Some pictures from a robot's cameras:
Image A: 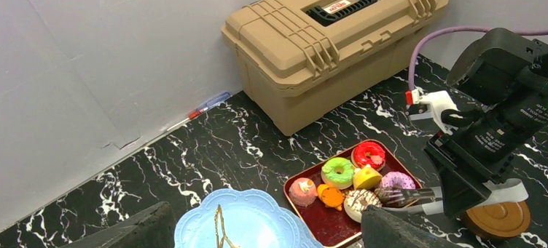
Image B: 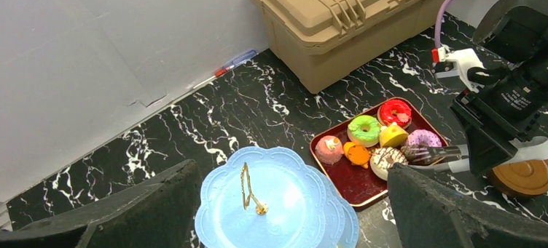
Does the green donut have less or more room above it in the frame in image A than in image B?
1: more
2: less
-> 1
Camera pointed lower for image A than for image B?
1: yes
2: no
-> 2
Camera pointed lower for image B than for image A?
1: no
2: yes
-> 2
